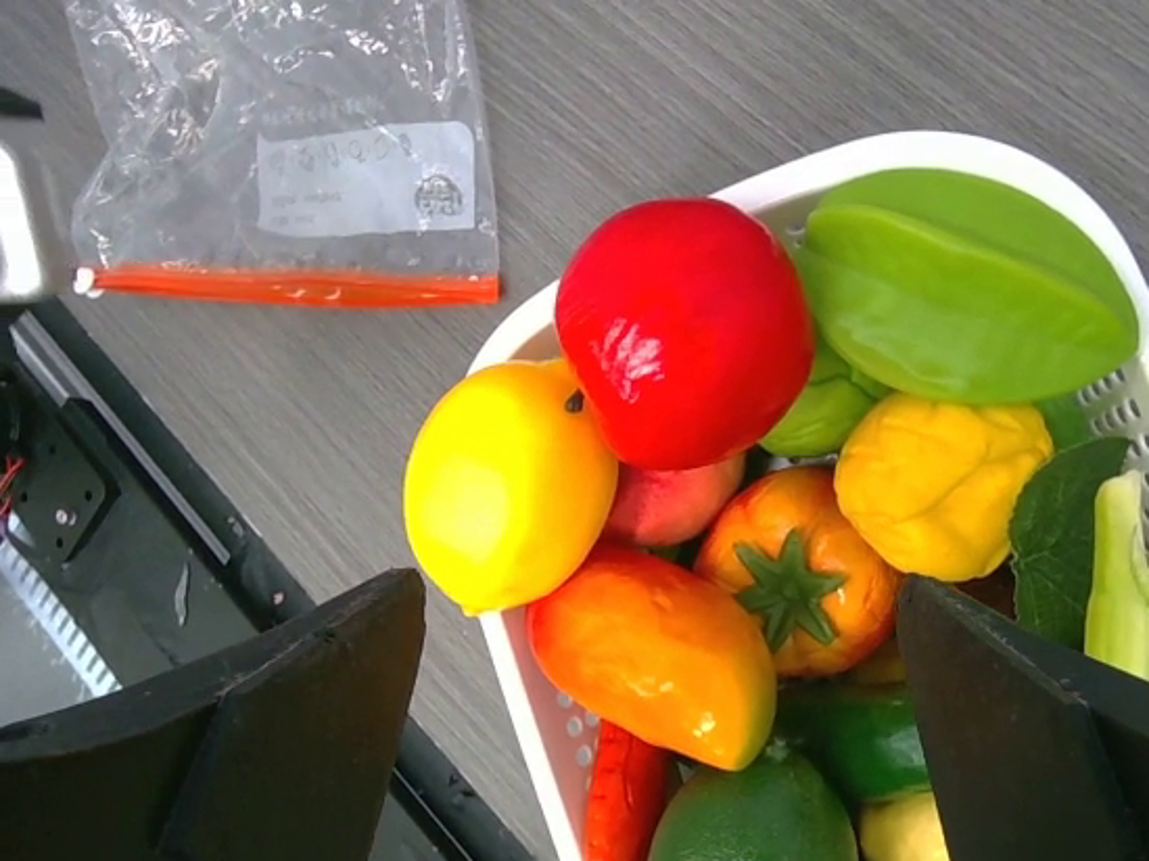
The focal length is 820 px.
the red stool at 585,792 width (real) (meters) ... Not in this picture
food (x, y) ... 684,331
